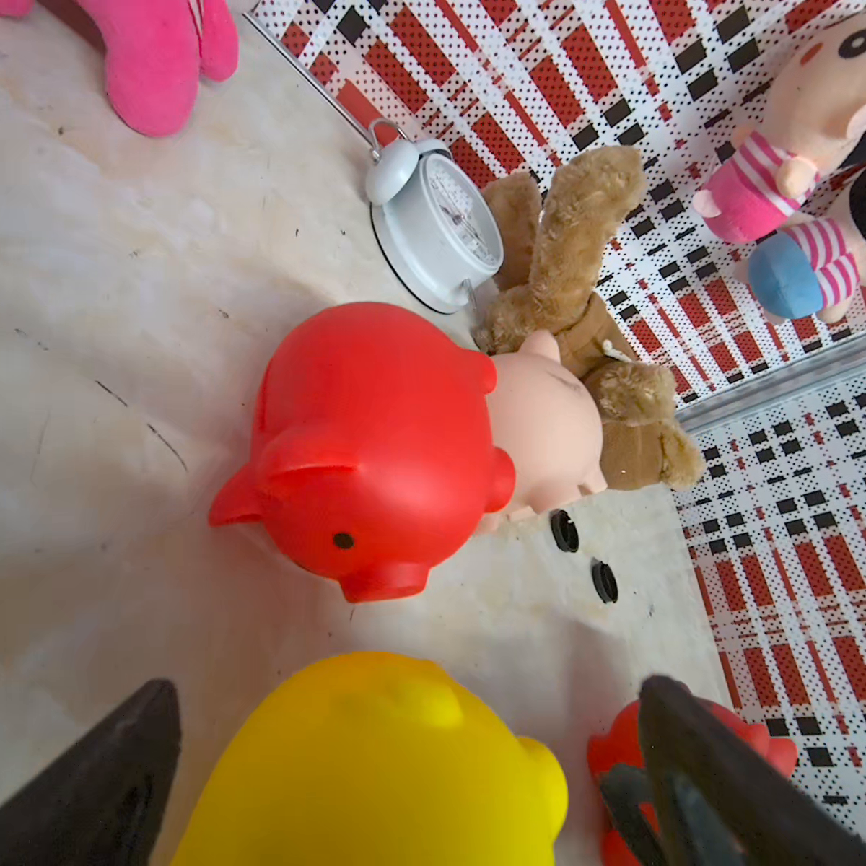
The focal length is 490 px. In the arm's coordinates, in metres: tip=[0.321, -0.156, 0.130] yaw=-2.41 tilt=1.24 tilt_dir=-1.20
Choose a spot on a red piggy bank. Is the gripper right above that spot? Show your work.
Red piggy bank: at (372, 479)
Going straight down, the gripper lands at: (153, 744)
Gap right in the image ≈ 0.020 m
Gap up in the image ≈ 0.070 m
Image right, in the arm's axes = (cos(yaw), sin(yaw)) = (cos(-2.41), sin(-2.41)) = (-0.744, -0.668)
Image up, in the arm's axes = (-sin(yaw), cos(yaw)) = (0.668, -0.744)
Move = gap right * image right + gap up * image up = 0.020 * (-0.744, -0.668) + 0.070 * (0.668, -0.744) = (0.032, -0.065) m
Target = tip + move = (0.321, -0.156) + (0.032, -0.065) = (0.353, -0.221) m
Length of the move = sqrt(0.032^2 + (-0.065)^2) = 0.072 m
Lined up (within 0.02 m)? 0.072 >= 0.02, so no
